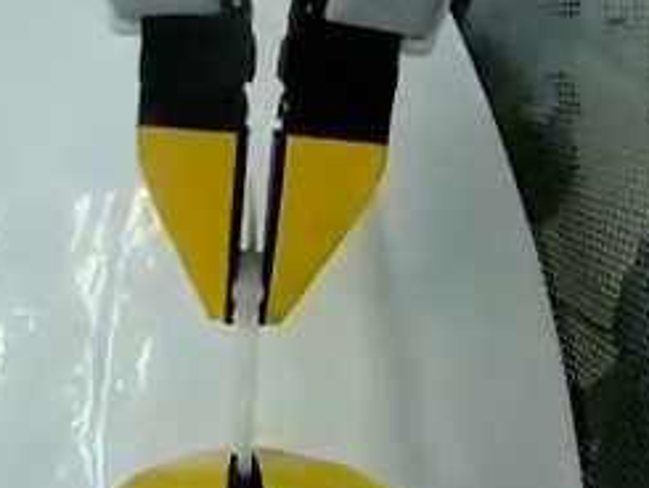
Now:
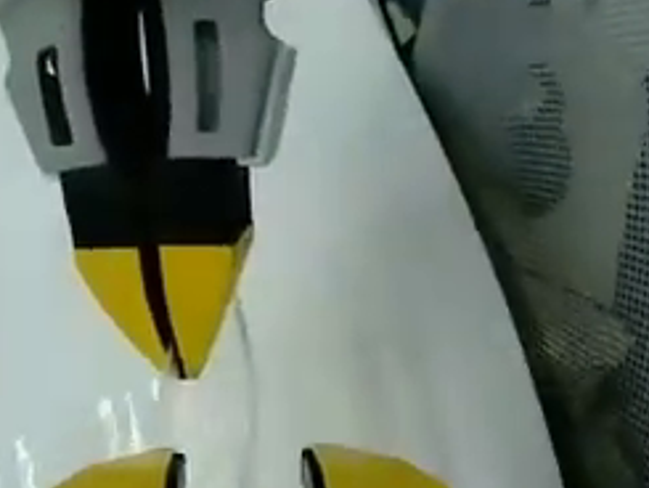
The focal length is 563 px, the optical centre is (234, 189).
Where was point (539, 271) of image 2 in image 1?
[583, 275]
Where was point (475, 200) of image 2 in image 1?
[520, 189]
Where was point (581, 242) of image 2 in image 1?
[639, 251]
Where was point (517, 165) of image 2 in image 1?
[578, 159]
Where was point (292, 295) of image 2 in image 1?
hidden
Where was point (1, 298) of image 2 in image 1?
out of view
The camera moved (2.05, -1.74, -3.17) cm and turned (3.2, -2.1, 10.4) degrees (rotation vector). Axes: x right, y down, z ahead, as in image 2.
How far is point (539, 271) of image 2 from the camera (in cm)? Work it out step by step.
Match in image 1: (583, 275)
Lens distortion: too large to triangulate
Depth by eye ≈ 22.3 cm
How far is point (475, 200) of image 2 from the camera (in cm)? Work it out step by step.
Match in image 1: (520, 189)
Lens distortion: too large to triangulate
Depth by eye ≈ 27.2 cm
